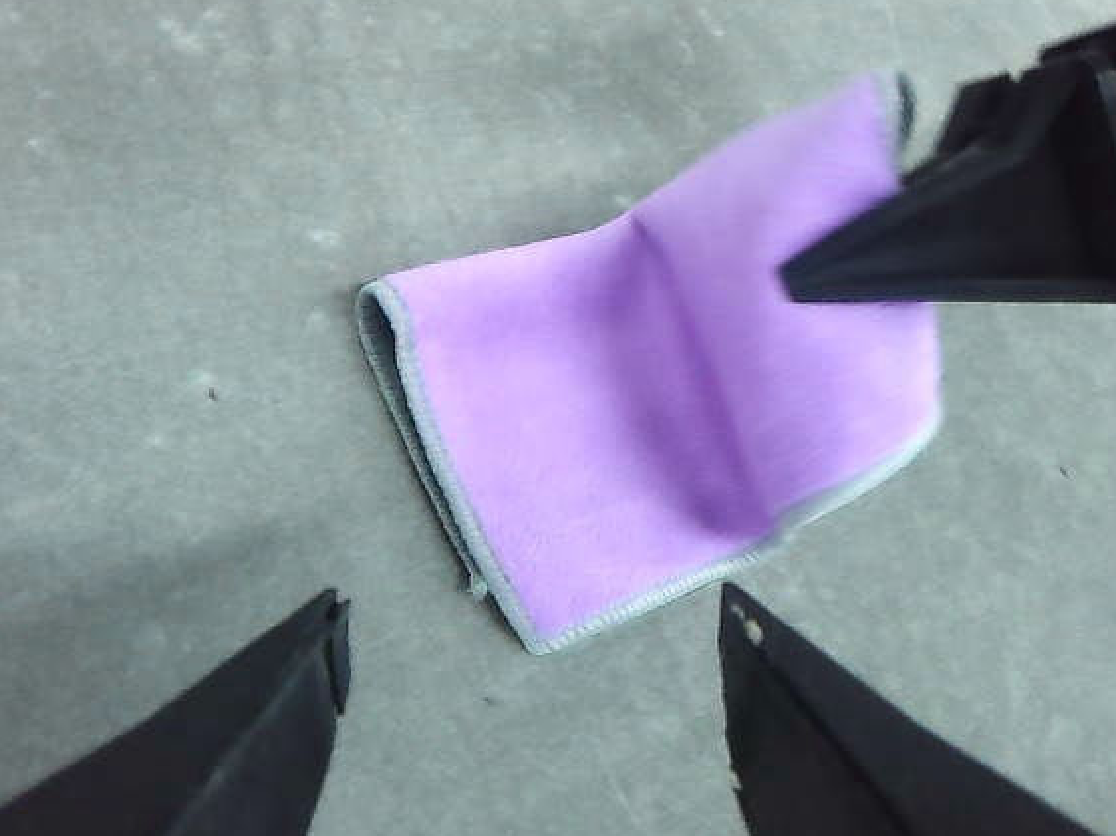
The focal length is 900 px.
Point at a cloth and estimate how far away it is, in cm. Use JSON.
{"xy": [620, 410], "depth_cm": 30.8}
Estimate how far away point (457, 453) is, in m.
0.277
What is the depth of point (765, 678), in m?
0.105
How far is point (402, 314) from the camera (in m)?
0.275
